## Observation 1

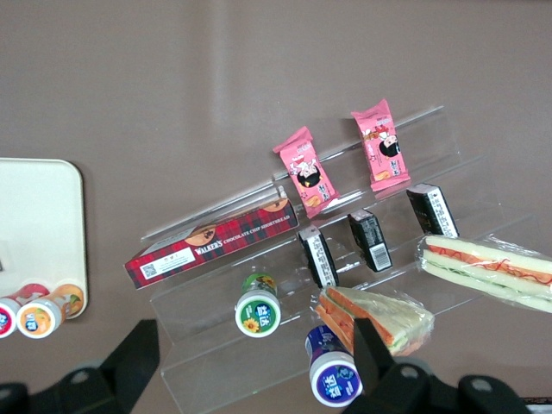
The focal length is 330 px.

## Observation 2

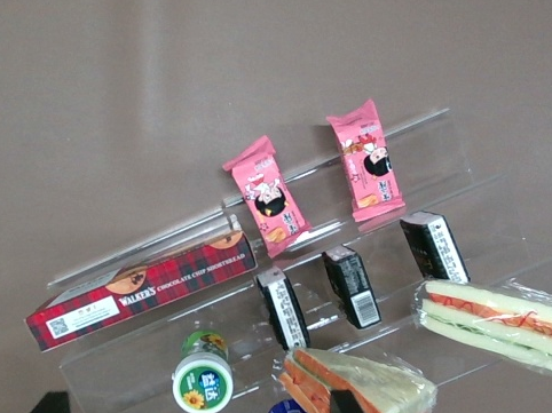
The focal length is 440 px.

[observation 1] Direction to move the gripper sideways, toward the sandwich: right.
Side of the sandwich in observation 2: right.
